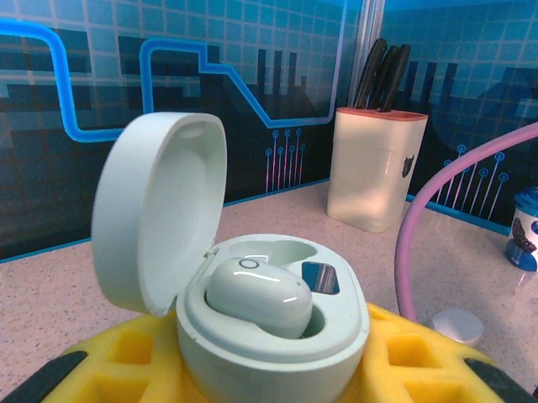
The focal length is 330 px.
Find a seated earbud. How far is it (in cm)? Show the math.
Position in the image: (250, 290)
Edges: (212, 274), (310, 314)
Apparent size = √((310 − 212)² + (314 − 274)²) = 106 px
Actual size ≈ 2.0 cm
Depth = focal length × actual size ÷ apparent size = 330 × 2.0 ÷ 106 = 6.2 cm
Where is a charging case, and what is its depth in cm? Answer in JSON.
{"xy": [160, 197], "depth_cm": 7.6}
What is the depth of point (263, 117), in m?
0.694
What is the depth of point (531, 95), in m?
0.599
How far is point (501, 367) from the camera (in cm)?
32.2
